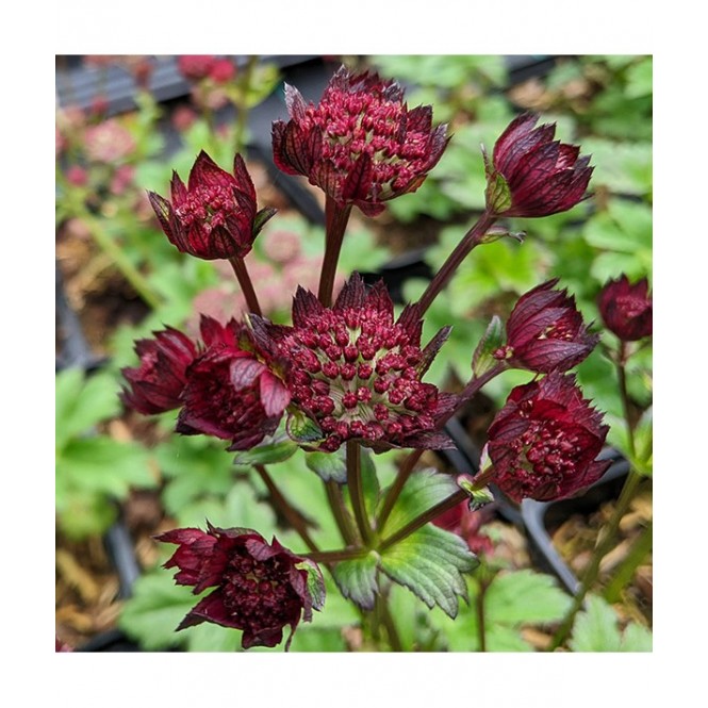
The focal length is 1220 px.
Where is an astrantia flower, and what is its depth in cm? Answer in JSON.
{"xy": [360, 369], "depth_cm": 18.7}
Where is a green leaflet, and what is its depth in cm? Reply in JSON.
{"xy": [431, 566], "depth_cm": 20.9}
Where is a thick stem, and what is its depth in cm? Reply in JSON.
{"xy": [332, 247], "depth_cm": 19.4}
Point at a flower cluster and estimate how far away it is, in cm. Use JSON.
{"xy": [358, 142], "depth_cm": 18.8}
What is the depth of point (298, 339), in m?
0.188
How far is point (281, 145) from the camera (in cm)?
18.8
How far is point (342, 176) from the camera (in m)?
0.186
